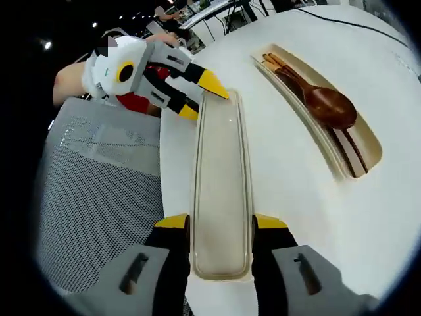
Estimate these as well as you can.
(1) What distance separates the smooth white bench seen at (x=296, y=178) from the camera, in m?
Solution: 0.114 m
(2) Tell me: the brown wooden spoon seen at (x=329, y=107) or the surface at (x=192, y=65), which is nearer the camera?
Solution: the brown wooden spoon seen at (x=329, y=107)
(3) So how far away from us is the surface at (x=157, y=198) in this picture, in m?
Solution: 0.229 m
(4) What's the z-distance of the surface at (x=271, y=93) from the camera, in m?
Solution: 0.163 m
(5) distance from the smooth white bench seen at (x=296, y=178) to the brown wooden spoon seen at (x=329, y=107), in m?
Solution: 0.071 m
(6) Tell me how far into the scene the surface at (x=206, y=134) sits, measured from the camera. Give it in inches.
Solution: 6.2 in
